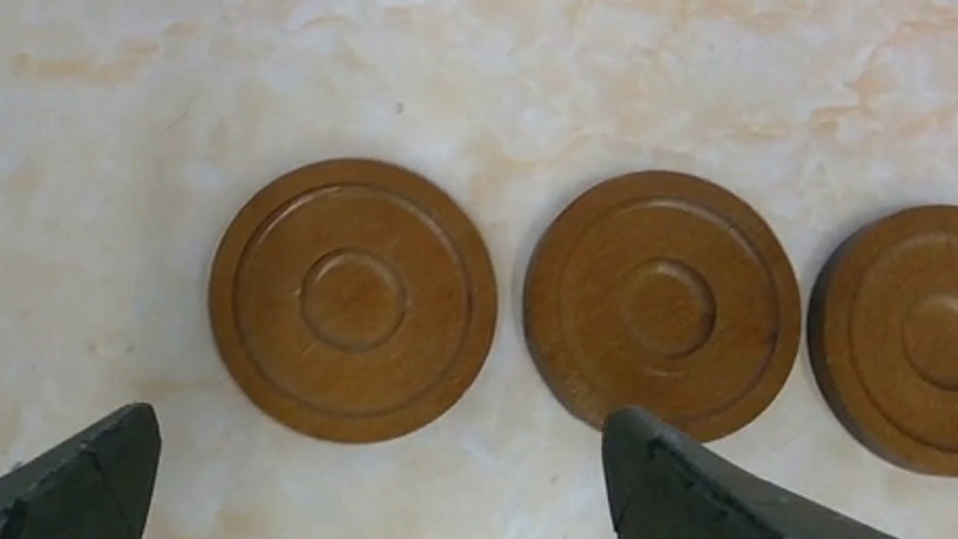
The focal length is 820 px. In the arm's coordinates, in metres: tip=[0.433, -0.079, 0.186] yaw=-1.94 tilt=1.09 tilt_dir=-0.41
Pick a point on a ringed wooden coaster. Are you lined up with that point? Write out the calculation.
Ringed wooden coaster: pixel (921, 321)
Going straight down, the gripper lands at: (357, 471)
Gap right in the picture ≈ 0.228 m
Gap up in the picture ≈ 0.059 m
Picture right, in the arm's axes = (cos(yaw), sin(yaw)) = (cos(-1.94), sin(-1.94)) = (-0.361, -0.933)
Picture up, in the arm's axes = (-sin(yaw), cos(yaw)) = (0.933, -0.361)
Move = gap right × picture right + gap up × picture up = 0.228 × (-0.361, -0.933) + 0.059 × (0.933, -0.361) = (-0.027, -0.234) m
New position = tip + move = (0.433, -0.079) + (-0.027, -0.234) = (0.406, -0.313) m
Distance to move = √((-0.027)² + (-0.234)²) = 0.236 m
Lined up (within 0.02 m)? 0.236 ≥ 0.02, so no
